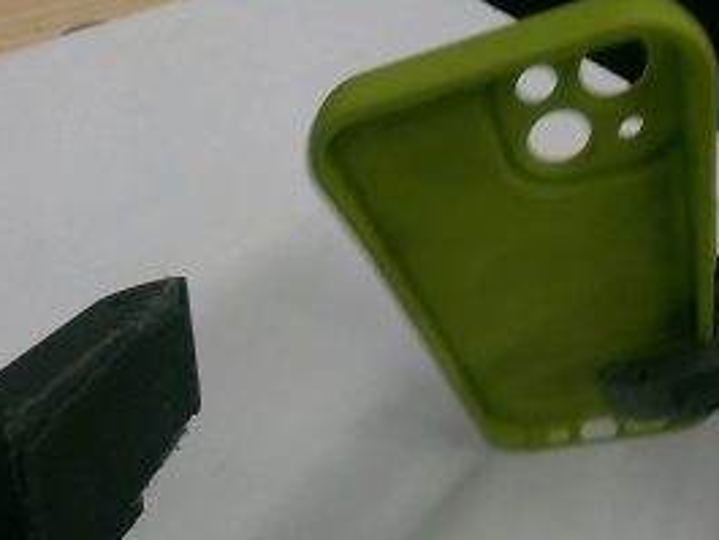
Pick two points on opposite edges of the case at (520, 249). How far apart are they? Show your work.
Actual span ≈ 7.3 cm
Edge pixels: (395, 291), (714, 185)
Span in pixels = sqrt((714 - 395)^2 + (291 - 185)^2) = 336 px
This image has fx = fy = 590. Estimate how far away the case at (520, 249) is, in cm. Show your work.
Depth = focal length * actual span / span in pixels = 590 * 7.3 / 336 = 12.8 cm
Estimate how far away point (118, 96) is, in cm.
30.0
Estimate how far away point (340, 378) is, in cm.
22.9
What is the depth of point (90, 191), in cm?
25.8
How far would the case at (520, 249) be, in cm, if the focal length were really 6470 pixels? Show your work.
Depth = focal length * actual span / span in pixels = 6470 * 7.3 / 336 = 140.6 cm
